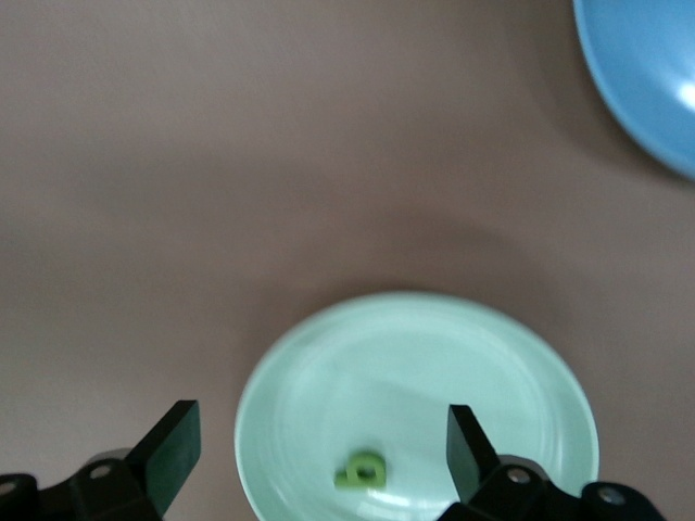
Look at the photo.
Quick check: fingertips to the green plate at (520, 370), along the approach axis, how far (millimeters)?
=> ~57 millimeters
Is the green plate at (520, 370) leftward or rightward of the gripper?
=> Right
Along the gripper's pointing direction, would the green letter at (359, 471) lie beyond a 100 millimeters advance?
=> No
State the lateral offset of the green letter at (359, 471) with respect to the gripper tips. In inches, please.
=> Right by 0.6 inches
